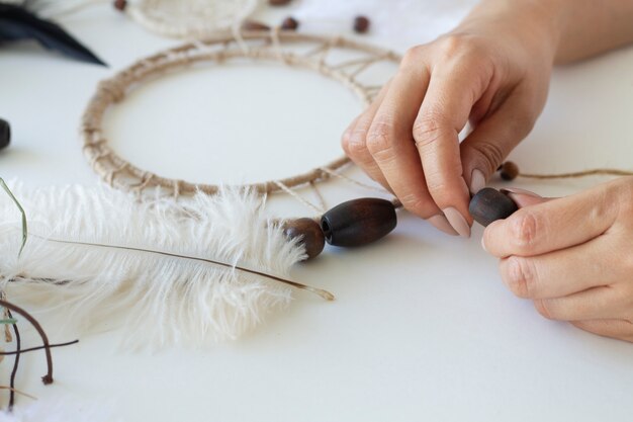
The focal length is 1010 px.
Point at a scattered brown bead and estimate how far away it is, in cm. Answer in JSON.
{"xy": [306, 235], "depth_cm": 37.9}
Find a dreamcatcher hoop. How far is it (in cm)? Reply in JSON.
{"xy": [223, 53], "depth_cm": 52.9}
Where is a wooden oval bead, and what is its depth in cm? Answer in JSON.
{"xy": [358, 222], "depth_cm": 38.3}
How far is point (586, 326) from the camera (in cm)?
35.2
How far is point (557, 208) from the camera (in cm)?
34.2
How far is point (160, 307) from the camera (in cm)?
36.0
